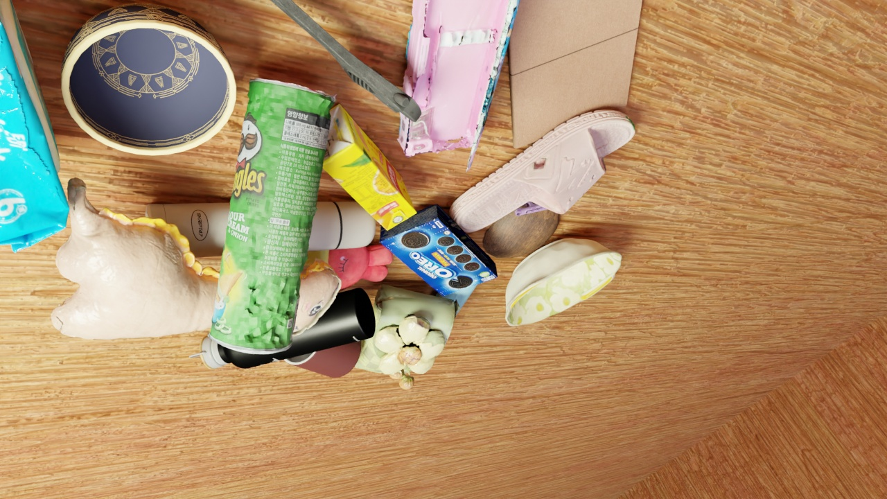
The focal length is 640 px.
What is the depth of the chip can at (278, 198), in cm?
53.8
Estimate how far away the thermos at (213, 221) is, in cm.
64.5
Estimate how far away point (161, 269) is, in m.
0.549
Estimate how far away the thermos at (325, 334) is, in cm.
76.6
